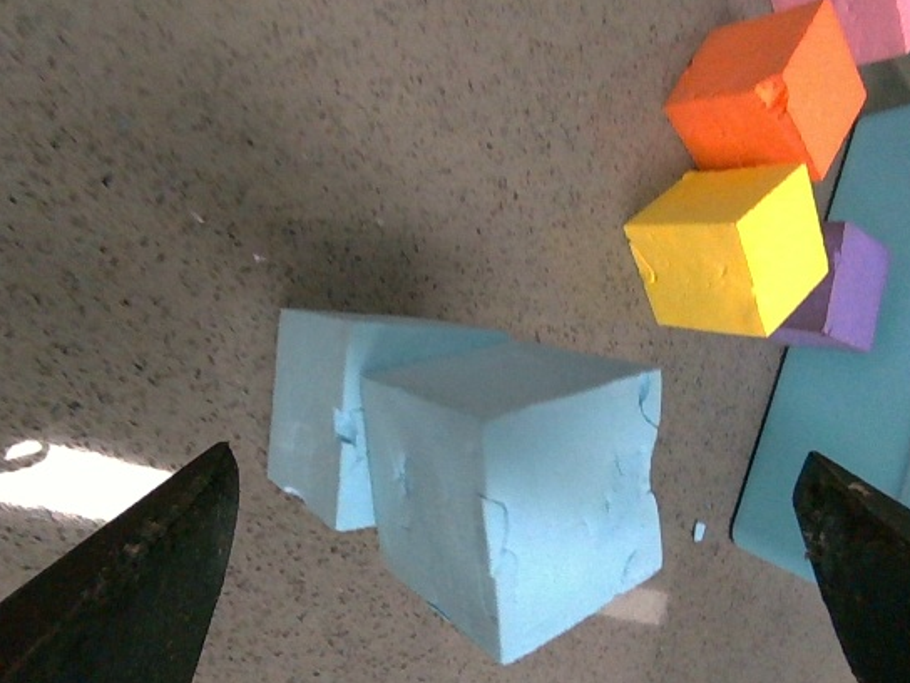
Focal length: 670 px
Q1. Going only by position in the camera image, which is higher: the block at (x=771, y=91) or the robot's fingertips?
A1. the block at (x=771, y=91)

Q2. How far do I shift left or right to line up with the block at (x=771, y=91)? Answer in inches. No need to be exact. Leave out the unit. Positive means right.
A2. 5

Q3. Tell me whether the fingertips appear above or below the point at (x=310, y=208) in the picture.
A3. below

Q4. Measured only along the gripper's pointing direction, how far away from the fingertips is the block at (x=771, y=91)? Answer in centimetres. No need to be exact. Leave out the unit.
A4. 24

